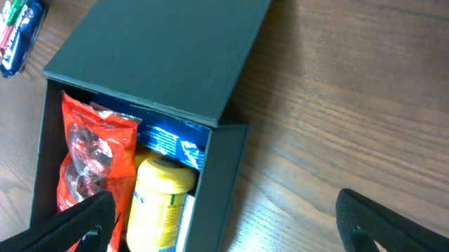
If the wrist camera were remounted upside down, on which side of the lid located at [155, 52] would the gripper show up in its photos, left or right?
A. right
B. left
B.
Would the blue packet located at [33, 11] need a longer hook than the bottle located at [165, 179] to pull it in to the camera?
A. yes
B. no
A.
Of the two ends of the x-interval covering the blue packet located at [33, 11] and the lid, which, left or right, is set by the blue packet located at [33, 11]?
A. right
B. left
B.
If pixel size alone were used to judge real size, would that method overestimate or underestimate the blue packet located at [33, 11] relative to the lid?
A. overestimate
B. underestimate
B.
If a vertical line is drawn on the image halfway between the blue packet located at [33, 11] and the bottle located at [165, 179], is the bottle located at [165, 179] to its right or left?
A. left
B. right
B.
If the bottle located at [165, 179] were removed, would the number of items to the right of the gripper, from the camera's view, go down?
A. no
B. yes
A.
